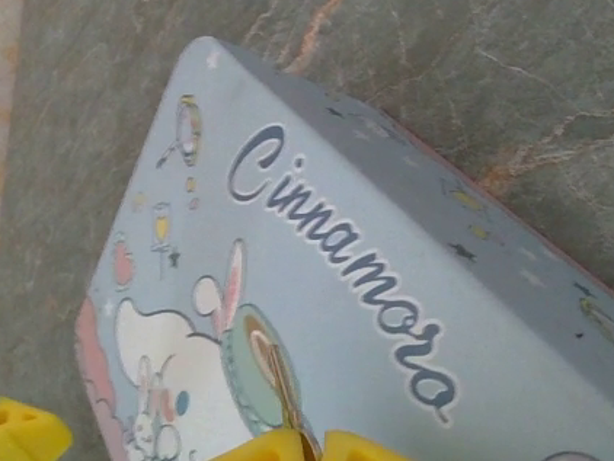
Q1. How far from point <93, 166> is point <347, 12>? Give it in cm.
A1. 24.6 centimeters

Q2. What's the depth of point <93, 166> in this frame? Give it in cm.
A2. 40.6 centimeters

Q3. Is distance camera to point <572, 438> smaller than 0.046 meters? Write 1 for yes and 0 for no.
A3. 0

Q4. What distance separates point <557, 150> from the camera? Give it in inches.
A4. 6.3 inches

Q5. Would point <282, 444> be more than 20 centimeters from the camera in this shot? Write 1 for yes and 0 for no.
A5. 0

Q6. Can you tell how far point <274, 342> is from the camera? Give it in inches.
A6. 5.0 inches

